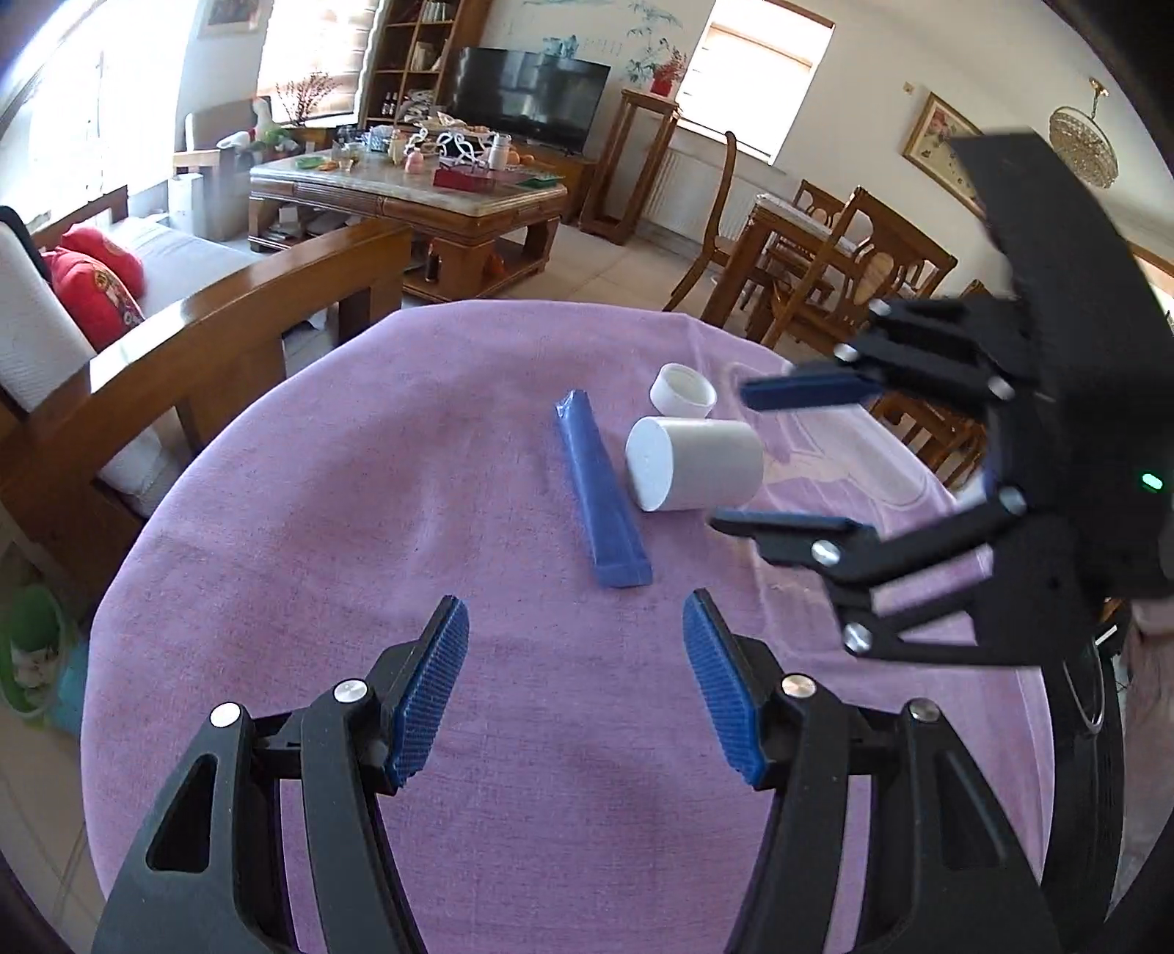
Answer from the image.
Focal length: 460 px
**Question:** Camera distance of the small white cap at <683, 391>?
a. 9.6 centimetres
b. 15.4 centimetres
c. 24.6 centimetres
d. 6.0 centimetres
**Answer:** c

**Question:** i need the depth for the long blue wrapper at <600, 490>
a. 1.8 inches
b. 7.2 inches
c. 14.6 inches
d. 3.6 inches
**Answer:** b

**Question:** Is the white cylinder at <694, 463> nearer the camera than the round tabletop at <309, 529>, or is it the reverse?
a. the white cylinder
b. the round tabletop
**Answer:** b

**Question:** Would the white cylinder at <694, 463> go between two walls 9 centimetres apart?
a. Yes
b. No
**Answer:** a

